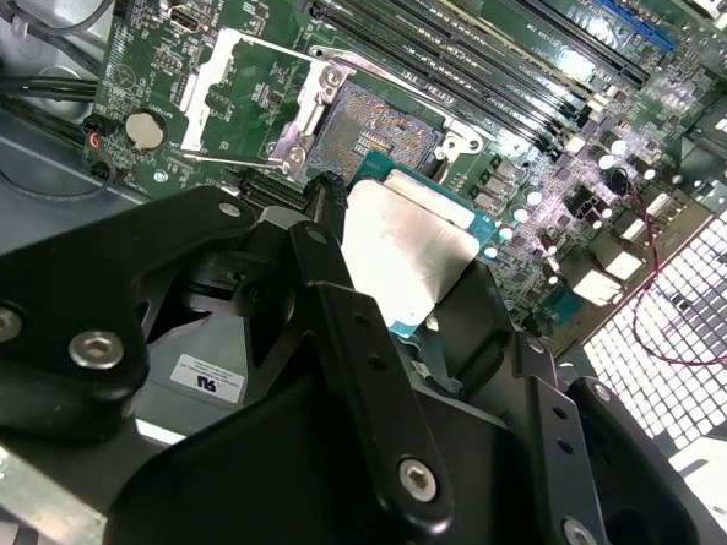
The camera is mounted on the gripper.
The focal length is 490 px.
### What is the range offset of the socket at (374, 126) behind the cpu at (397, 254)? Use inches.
4.2

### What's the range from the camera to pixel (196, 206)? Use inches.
4.0

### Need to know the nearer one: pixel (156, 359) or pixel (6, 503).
pixel (6, 503)

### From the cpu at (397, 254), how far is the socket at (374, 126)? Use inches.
5.1

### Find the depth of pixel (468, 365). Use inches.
5.3

